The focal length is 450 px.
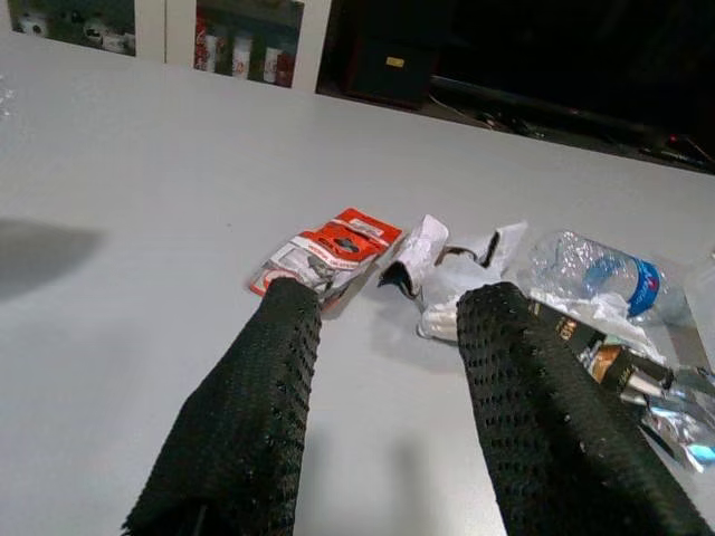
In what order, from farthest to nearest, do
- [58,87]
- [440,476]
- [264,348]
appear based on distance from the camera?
[58,87]
[440,476]
[264,348]

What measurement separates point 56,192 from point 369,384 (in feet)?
0.84

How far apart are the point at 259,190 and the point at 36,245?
17.2cm

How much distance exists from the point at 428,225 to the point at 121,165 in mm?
254

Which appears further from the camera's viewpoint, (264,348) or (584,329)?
(584,329)

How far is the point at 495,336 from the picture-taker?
0.08 metres

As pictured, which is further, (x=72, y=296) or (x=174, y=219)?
(x=174, y=219)

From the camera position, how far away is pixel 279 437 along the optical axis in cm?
6.5

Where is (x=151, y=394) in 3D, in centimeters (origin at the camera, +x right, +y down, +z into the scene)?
(-8.9, 5.9, 19.8)

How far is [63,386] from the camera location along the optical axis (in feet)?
0.63

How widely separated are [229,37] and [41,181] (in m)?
0.89

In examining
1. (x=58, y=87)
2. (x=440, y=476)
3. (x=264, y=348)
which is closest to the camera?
(x=264, y=348)

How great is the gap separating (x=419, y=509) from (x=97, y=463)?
0.13 m

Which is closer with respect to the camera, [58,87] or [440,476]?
[440,476]

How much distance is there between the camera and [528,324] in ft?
0.26

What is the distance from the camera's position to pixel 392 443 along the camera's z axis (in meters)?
0.21

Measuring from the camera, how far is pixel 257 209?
14.24 inches

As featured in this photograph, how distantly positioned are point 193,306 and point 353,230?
146mm

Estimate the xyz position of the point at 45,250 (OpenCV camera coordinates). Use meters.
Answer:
(-0.180, -0.006, 0.262)

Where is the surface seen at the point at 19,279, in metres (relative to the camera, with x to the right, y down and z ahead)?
(-0.177, 0.010, 0.238)

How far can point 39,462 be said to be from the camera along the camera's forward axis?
0.540 feet

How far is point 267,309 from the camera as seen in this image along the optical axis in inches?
3.28

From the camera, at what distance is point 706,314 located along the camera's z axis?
320 millimetres
